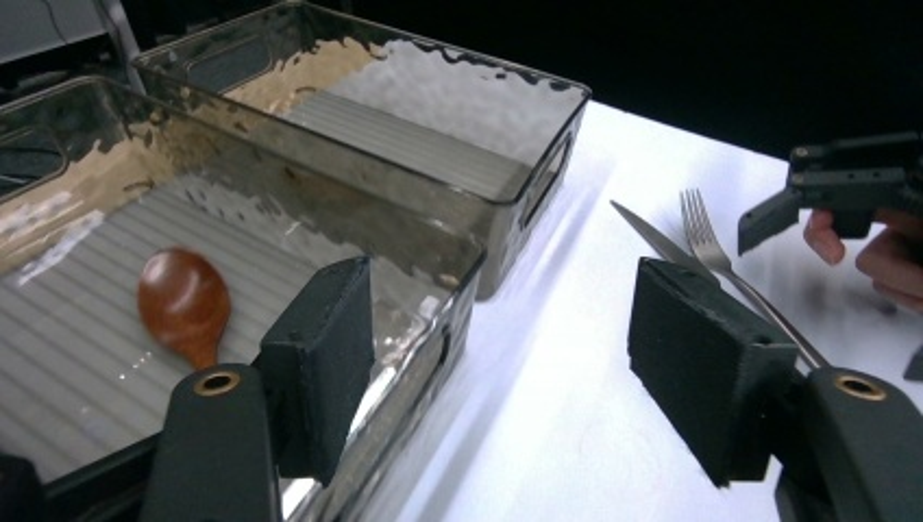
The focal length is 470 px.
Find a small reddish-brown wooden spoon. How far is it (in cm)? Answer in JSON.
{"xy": [186, 305], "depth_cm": 23.5}
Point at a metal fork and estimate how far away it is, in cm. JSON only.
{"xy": [721, 255], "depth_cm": 32.0}
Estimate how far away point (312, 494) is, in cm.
12.9
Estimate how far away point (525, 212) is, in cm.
26.6
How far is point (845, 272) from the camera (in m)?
0.330
